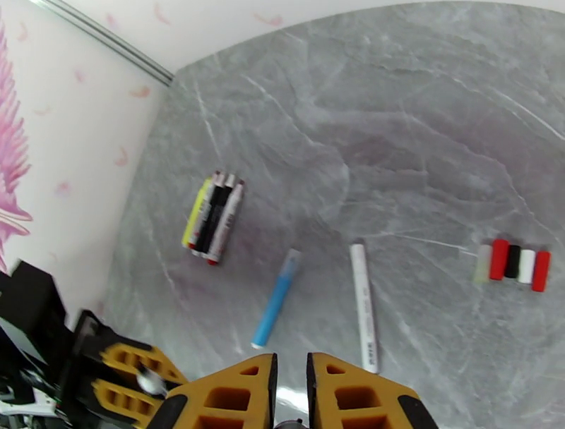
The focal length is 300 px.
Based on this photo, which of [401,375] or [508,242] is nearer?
[508,242]

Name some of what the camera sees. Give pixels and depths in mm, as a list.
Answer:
- grey marbled table (423, 106): 324 mm
- thin white pen (364, 315): 286 mm
- blue pen (275, 300): 349 mm

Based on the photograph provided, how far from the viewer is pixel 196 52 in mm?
643

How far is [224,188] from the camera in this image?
0.444 m

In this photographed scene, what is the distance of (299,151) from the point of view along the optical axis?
40.6 cm

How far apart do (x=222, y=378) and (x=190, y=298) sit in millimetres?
406

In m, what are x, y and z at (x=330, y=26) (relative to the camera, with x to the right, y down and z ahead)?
(0.072, -0.342, 0.453)

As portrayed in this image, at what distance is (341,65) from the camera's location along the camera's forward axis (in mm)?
412

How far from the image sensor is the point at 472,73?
295 millimetres

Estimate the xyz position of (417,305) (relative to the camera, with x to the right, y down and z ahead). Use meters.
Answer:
(0.129, 0.091, 0.272)

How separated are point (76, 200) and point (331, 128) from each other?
2.028 ft

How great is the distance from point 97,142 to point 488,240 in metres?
0.810

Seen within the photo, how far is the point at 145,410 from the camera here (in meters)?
0.137

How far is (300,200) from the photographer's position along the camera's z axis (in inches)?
15.05

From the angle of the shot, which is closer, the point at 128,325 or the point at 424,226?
the point at 424,226

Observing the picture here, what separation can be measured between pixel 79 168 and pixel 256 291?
0.561 m

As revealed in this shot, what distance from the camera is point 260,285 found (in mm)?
378

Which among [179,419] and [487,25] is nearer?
[179,419]
